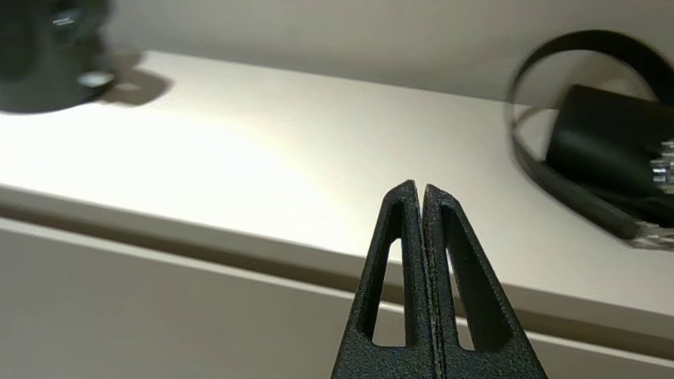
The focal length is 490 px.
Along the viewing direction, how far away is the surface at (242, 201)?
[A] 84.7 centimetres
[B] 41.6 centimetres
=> B
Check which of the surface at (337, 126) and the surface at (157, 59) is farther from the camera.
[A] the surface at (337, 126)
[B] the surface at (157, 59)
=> B
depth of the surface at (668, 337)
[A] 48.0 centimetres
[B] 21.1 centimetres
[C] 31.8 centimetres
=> C
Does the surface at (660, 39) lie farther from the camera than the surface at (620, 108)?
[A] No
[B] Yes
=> B
